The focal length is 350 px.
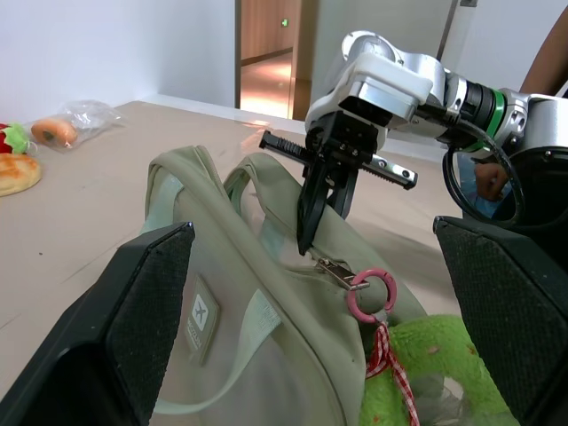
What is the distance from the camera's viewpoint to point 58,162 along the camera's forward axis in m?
0.56

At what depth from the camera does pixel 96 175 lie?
53.2 centimetres

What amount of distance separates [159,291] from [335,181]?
8.53 inches

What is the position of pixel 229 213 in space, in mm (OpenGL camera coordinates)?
(-33, 0, -205)

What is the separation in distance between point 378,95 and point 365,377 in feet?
0.51

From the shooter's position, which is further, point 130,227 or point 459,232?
point 130,227

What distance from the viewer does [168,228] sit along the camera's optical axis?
9.4 centimetres

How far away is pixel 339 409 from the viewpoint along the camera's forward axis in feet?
0.49

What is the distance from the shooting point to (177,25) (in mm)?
939

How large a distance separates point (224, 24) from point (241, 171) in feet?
3.52

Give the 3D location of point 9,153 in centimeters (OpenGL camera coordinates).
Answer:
(-39.5, 8.4, -49.4)

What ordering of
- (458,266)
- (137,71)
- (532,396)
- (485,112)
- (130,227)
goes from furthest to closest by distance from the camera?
(137,71), (130,227), (485,112), (458,266), (532,396)

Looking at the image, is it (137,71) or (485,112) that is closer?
(485,112)

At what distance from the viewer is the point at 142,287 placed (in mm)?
69

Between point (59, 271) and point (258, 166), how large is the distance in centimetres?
25.1

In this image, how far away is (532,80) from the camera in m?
0.57

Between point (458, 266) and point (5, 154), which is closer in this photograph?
point (458, 266)

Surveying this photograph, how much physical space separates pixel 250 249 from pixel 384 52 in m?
0.21

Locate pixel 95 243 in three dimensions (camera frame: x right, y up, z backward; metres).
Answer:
(-0.216, -0.035, -0.396)

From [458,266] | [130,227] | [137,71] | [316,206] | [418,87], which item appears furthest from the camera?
[137,71]

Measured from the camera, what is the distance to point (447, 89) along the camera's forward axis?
31.7 cm

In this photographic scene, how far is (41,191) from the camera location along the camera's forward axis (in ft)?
1.58

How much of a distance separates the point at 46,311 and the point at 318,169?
273mm
